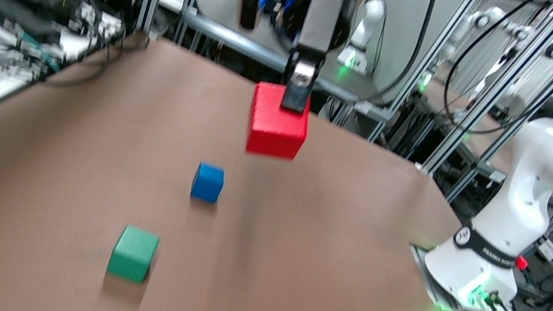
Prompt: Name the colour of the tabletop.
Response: The tabletop is brown.

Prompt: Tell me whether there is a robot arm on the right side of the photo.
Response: Yes, there is.

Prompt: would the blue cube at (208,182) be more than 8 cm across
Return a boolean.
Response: false

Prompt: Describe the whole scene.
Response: A brown work surface holds a green block and a blue block, with a red block at the tip of a dark gripper above them. Behind the surface are metal frames, black cables and several white robot arms, some with glowing green lights.

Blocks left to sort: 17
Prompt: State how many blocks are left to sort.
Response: There are 17 blocks left to sort.

